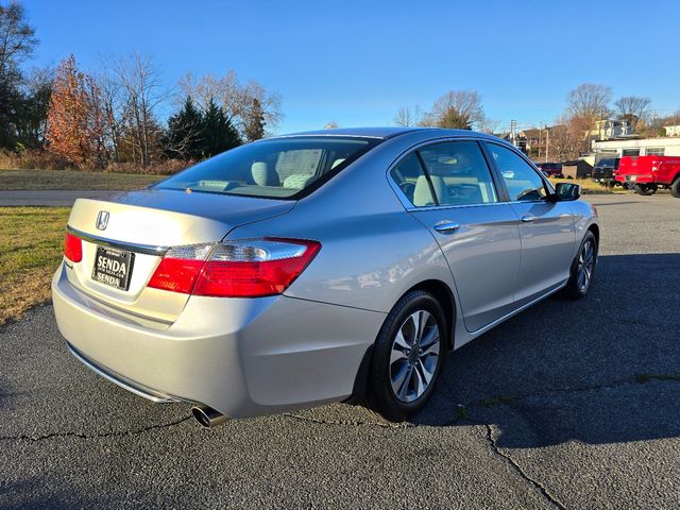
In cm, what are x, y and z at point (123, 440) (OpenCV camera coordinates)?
(-114, 98, 264)

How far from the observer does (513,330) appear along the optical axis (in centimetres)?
431

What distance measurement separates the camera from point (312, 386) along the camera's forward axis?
2.32m

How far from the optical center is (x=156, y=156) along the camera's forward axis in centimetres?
4388

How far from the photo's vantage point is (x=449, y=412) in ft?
9.66

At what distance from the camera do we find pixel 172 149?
146 feet

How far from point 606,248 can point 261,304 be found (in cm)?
776

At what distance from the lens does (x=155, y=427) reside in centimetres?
277

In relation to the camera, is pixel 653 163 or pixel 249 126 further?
pixel 249 126

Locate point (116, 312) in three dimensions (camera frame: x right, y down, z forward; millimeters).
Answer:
(-1058, 274, 2369)

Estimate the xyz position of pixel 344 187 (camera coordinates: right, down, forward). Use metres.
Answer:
(0.02, -0.35, 2.57)

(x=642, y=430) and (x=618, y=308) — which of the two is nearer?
(x=642, y=430)

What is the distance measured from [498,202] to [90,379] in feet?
10.1

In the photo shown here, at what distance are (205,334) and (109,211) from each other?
930mm

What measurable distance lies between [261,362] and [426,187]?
1.58 metres

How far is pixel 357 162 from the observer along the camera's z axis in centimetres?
277

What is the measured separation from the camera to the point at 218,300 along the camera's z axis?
2066 mm

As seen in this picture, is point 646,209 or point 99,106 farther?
point 99,106

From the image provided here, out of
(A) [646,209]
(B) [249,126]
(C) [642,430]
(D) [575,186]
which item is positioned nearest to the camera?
(C) [642,430]

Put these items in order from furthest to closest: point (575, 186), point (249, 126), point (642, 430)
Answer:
point (249, 126)
point (575, 186)
point (642, 430)

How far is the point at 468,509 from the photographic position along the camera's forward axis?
2146 millimetres

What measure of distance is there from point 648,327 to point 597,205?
1506 centimetres

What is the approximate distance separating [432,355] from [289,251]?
130 cm
